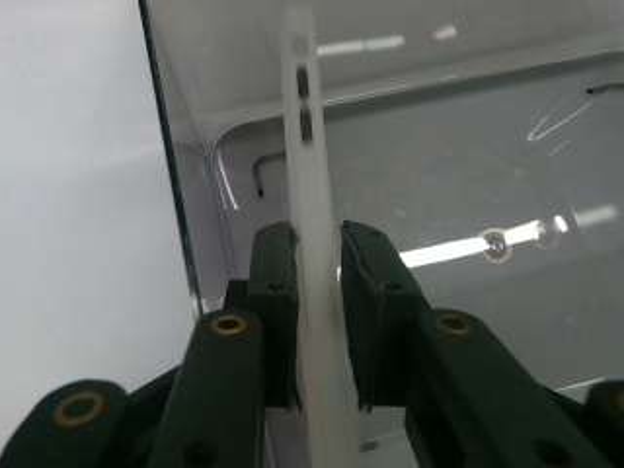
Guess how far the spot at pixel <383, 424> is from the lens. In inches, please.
6.5 in

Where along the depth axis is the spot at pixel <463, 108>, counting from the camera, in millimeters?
207 mm

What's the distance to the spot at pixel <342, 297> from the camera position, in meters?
0.095 m

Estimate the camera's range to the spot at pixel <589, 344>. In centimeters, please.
18.2 cm

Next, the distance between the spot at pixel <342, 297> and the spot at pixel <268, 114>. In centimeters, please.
12.6 cm

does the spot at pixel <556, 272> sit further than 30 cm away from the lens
No

